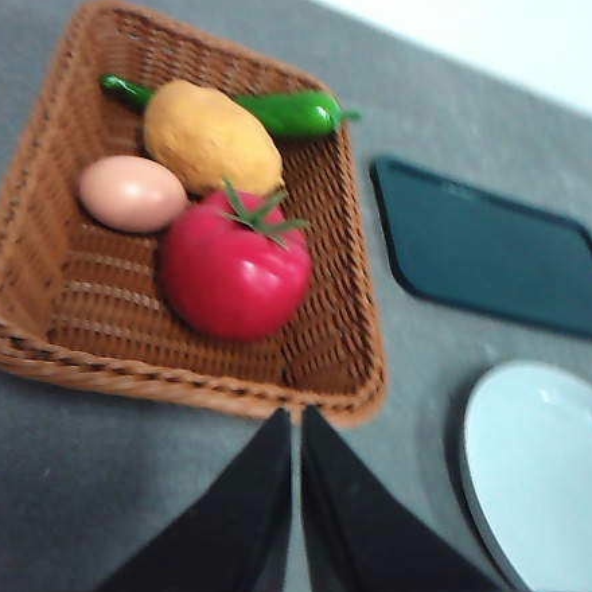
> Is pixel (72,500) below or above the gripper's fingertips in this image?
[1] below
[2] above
1
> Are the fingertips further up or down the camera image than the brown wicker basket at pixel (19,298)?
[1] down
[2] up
1
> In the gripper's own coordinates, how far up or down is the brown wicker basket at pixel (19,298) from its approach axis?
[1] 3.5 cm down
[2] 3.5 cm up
1
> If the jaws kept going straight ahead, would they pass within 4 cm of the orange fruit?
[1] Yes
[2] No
2
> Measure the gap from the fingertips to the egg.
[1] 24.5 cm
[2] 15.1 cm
1
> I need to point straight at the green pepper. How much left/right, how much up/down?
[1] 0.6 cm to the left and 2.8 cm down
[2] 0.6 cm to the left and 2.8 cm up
2
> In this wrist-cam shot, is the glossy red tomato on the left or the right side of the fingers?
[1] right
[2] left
2
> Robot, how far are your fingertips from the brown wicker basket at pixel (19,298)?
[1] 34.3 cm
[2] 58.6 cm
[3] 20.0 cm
3
